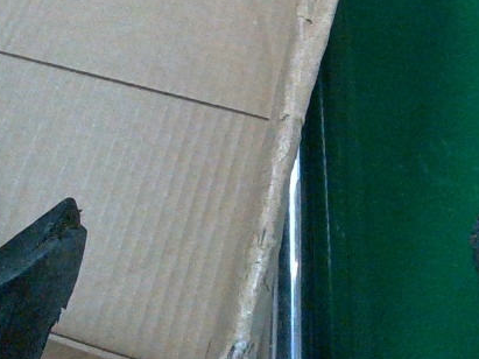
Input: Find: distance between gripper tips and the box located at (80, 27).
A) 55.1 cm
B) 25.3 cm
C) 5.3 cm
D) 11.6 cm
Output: B) 25.3 cm
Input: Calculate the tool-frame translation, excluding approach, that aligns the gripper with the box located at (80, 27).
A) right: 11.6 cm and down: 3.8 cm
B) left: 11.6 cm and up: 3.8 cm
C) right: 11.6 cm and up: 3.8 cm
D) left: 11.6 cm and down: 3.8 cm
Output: D) left: 11.6 cm and down: 3.8 cm
